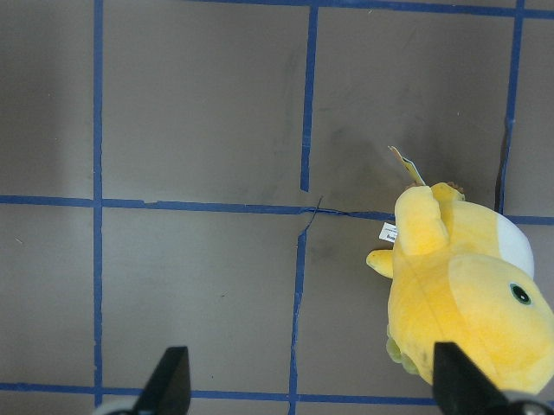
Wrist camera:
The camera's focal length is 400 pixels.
[request] Pick the farther one: the surface at (x=512, y=237) or the surface at (x=170, y=194).
[reply] the surface at (x=170, y=194)
[request] In this picture, how far from the camera is the surface at (x=42, y=113)?
[reply] approx. 45.6 cm
[request] Find the distance between the surface at (x=13, y=72) and the camera.
[reply] approx. 45.1 cm
[request] what is distance of the surface at (x=359, y=27) to the camera
[reply] approx. 44.8 cm
[request] From the surface at (x=512, y=237), how far is the surface at (x=258, y=248)?
[reply] approx. 26.0 cm
